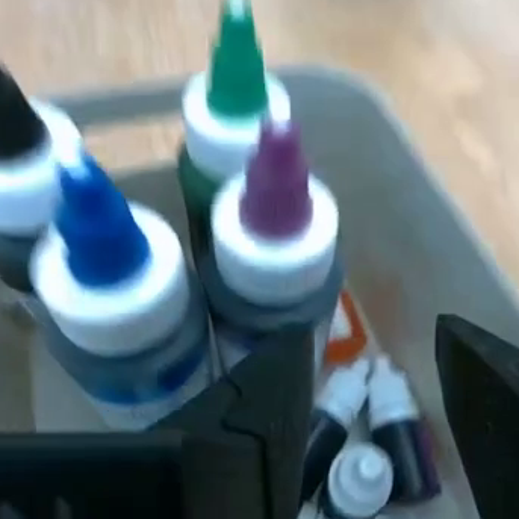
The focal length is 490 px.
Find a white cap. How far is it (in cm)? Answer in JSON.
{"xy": [362, 471], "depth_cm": 15.1}
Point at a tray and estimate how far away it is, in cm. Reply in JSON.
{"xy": [422, 270], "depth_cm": 15.8}
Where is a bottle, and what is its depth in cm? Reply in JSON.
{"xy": [2, 146], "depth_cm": 9.9}
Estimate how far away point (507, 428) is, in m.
0.074
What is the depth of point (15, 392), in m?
0.159
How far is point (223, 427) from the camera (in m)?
0.060
